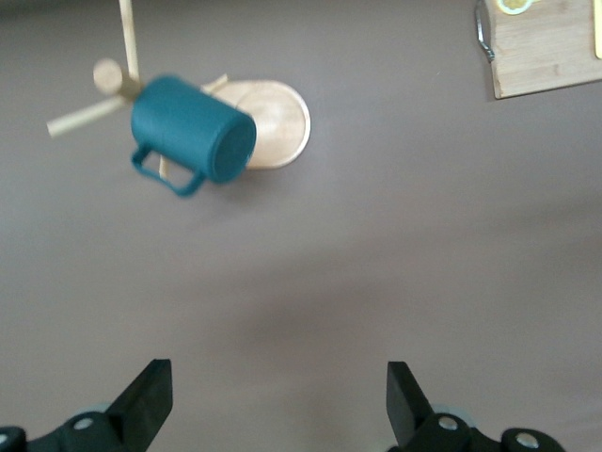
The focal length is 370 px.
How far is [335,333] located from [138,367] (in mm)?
351

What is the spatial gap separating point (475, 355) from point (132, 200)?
659 millimetres

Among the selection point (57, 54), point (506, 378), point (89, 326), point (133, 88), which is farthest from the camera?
point (506, 378)

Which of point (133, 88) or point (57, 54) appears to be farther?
point (57, 54)

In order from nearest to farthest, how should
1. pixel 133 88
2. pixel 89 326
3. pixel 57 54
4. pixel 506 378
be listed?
pixel 133 88 → pixel 57 54 → pixel 89 326 → pixel 506 378

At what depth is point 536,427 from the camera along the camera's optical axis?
683 mm

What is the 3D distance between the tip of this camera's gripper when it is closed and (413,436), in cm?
7.2

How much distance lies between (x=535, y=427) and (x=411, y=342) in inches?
11.88

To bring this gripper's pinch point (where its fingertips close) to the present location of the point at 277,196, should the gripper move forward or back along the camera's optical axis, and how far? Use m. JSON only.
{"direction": "forward", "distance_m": 0.442}

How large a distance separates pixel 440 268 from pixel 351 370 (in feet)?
0.789

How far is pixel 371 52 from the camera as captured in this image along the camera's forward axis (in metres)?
0.581

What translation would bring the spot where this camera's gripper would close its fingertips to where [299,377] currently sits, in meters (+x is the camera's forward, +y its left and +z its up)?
(0.487, -0.002, -0.201)

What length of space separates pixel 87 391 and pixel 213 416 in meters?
0.228

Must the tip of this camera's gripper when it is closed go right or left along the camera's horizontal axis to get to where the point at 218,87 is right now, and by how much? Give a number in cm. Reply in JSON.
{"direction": "left", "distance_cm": 9.4}

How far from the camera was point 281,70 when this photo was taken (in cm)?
57.9

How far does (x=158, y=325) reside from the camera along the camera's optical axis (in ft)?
2.060

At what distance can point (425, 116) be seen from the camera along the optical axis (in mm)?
598

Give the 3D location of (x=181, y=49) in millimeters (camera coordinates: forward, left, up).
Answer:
(569, 193, 283)

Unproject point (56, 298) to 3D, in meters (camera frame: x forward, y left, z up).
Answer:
(0.614, 0.420, -0.117)

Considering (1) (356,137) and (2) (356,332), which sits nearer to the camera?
(1) (356,137)

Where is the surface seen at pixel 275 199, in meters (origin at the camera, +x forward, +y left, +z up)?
(0.607, 0.048, 0.051)

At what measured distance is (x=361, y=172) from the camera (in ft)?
1.988

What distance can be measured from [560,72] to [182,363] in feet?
2.610

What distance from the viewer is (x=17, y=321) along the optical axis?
0.616m

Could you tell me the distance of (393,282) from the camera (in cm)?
63.4

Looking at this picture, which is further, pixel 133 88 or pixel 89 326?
pixel 89 326

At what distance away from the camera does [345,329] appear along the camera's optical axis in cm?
64.2
